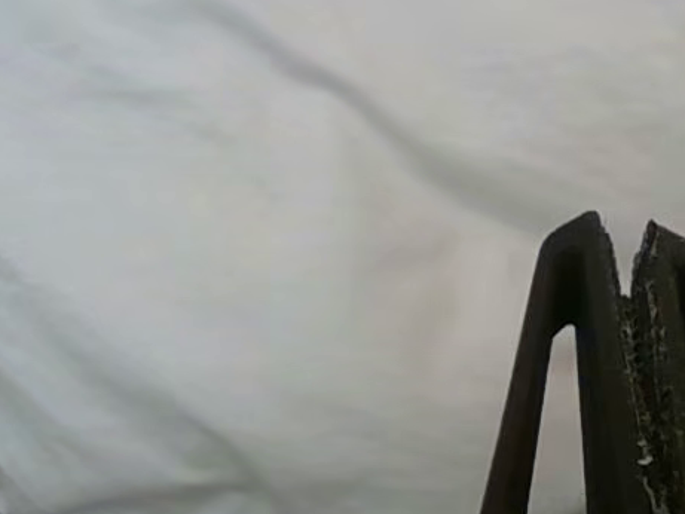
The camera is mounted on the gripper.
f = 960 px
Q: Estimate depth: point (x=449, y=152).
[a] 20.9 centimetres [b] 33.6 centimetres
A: [b]
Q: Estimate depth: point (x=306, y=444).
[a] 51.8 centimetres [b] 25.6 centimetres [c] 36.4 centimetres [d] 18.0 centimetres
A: [c]
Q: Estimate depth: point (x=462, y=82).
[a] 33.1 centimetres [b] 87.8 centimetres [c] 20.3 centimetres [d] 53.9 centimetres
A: [a]
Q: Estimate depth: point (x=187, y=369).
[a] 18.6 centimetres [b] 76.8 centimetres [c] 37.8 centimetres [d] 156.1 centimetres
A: [c]
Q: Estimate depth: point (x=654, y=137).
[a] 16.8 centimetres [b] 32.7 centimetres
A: [b]
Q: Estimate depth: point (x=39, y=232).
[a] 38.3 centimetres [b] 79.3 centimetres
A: [a]
